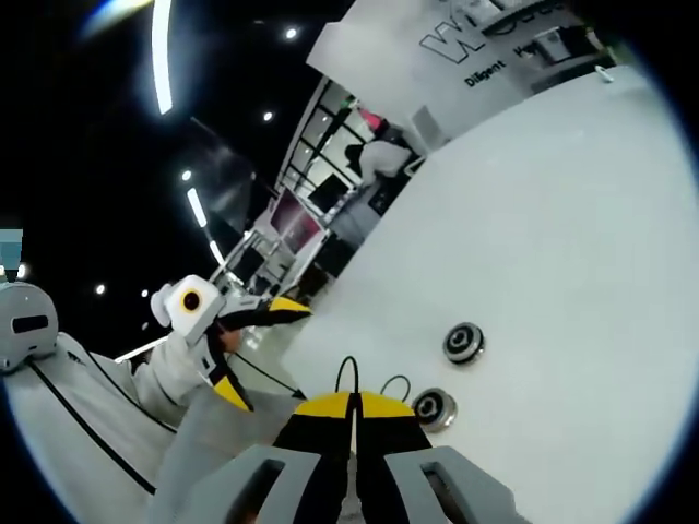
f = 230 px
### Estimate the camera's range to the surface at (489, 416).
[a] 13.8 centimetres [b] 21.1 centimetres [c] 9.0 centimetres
[a] 13.8 centimetres

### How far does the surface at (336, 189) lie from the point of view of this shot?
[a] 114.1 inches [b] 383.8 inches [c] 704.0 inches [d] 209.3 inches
[a] 114.1 inches

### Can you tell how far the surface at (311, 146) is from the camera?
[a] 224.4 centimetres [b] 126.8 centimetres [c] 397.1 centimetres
[c] 397.1 centimetres

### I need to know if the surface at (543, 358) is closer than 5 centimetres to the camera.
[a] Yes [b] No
[b] No

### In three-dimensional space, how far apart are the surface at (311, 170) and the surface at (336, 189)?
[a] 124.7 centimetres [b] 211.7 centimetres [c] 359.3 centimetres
[b] 211.7 centimetres

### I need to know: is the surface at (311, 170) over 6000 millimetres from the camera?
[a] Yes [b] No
[b] No

